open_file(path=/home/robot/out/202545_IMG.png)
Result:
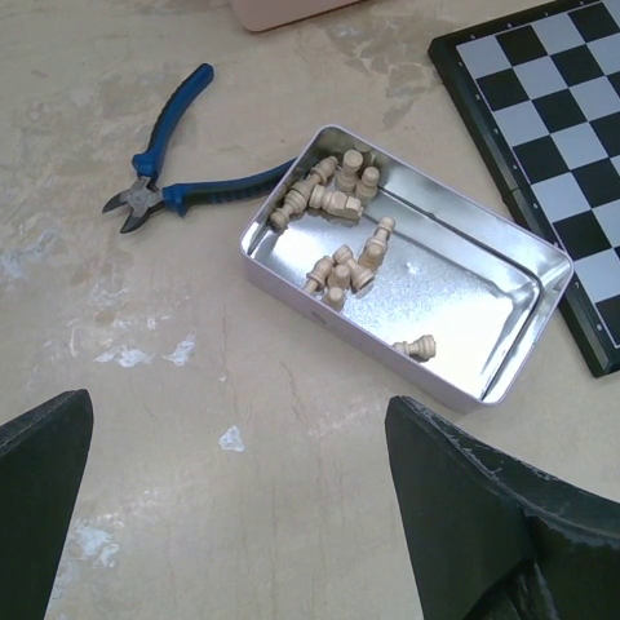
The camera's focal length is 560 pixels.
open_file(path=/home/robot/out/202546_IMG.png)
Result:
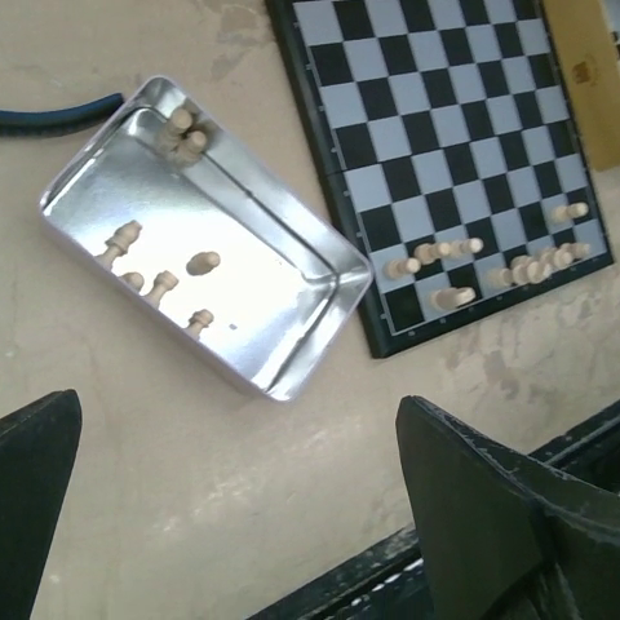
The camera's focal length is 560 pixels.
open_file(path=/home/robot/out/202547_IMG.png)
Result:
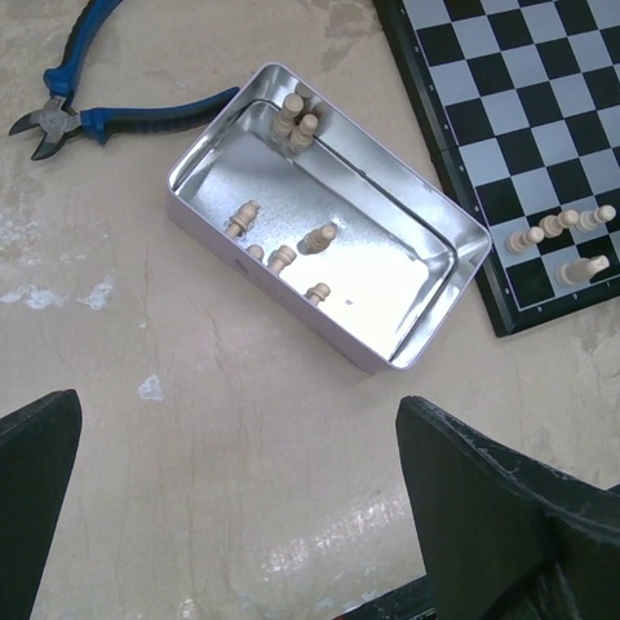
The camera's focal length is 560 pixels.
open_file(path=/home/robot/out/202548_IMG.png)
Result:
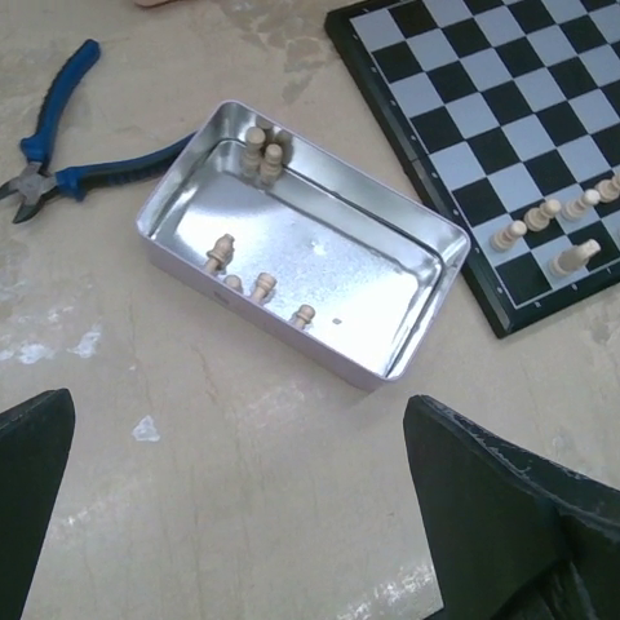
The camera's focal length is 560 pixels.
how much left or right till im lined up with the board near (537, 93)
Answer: 8.7 in to the right.
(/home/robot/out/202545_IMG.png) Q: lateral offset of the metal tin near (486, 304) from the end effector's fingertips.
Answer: 6.4 in to the right.
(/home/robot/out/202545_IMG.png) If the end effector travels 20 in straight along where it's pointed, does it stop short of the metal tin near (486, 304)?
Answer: No.
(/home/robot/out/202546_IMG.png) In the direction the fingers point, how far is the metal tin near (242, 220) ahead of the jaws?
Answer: Approx. 9.1 in.
